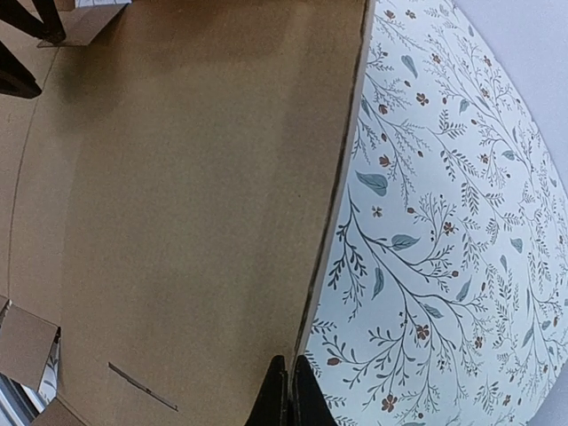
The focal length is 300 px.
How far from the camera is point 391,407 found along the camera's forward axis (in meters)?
0.234

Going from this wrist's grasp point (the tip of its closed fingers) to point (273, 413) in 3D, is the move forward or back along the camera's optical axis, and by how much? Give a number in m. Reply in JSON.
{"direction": "back", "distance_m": 0.030}

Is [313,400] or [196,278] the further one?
[196,278]

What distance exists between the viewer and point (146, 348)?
143mm

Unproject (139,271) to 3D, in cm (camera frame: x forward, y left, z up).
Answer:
(14.9, 7.9, -3.2)

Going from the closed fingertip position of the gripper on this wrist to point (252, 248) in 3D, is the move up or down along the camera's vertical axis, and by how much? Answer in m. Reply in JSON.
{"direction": "up", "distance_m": 0.037}

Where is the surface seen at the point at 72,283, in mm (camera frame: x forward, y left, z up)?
(169, 147, -50)

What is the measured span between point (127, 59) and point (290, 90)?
126 mm

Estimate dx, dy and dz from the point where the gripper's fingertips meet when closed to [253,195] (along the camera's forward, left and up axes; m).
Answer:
(0.038, 0.015, 0.060)

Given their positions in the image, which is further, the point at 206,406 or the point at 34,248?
the point at 34,248

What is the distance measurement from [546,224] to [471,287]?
19.8 cm

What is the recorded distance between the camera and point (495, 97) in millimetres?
336

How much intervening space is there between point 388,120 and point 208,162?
0.676 feet

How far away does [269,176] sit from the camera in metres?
0.128

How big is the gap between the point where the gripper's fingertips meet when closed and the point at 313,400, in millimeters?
26

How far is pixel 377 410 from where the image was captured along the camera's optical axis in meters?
0.231

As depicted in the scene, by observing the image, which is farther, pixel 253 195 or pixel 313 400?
pixel 253 195

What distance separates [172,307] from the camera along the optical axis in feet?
0.463

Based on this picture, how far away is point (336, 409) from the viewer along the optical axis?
0.733 ft

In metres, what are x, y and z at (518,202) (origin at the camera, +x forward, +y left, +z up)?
(0.314, -0.304, 0.011)

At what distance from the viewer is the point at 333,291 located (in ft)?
0.785

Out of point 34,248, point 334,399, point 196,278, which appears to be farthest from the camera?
point 334,399

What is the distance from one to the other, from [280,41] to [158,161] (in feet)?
0.293

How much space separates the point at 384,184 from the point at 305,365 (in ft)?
0.693

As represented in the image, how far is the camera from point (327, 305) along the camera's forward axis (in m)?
0.237

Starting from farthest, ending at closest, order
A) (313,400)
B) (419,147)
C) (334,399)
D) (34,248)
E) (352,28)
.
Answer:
(419,147)
(334,399)
(34,248)
(352,28)
(313,400)

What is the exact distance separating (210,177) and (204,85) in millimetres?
51
